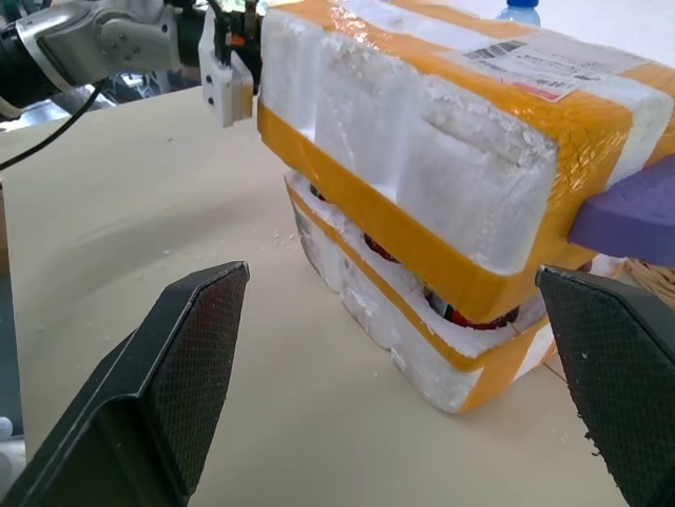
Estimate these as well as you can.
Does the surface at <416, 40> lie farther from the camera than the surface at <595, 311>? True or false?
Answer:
True.
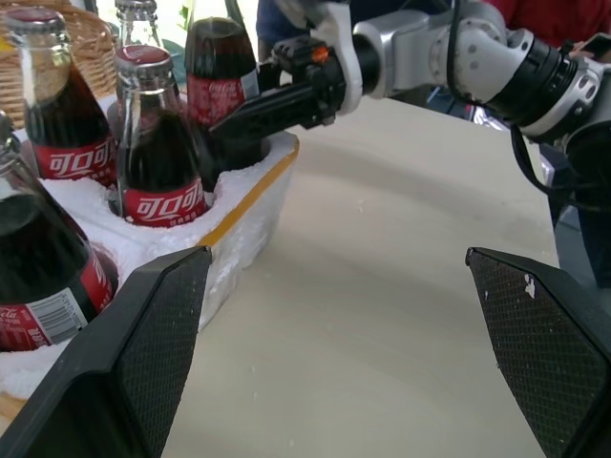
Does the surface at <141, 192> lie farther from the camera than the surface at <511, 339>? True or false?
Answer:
True.
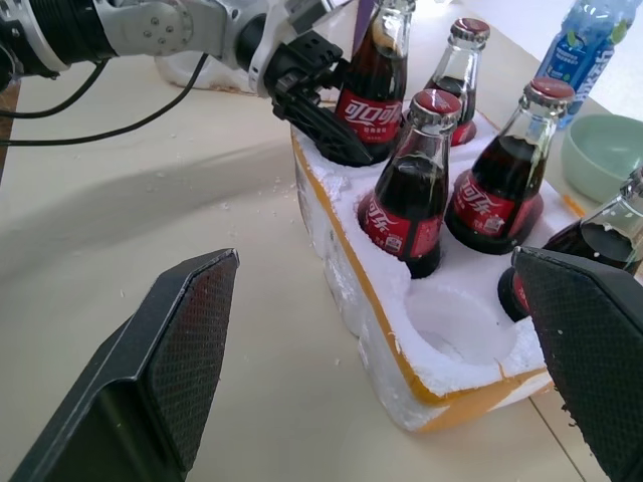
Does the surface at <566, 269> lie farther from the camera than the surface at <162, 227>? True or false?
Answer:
False.
